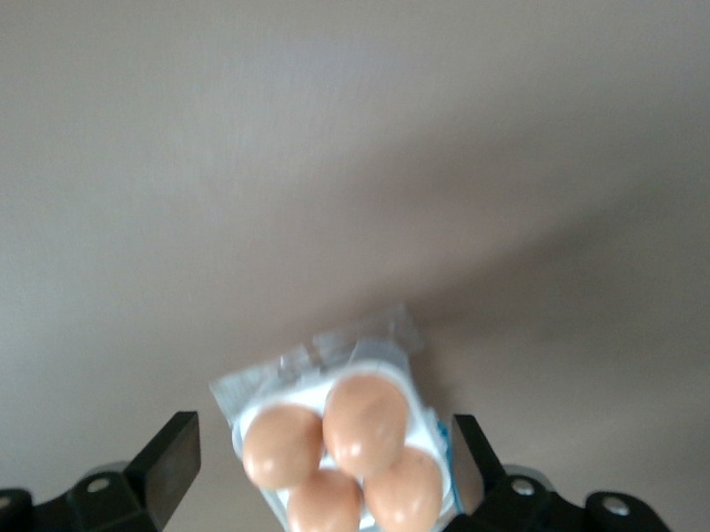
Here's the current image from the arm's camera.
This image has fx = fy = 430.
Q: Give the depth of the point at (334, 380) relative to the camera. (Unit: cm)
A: 22.1
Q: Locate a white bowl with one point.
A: Not visible
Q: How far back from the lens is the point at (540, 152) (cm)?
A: 20.9
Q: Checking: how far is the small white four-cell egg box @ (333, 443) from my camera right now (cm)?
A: 20.4
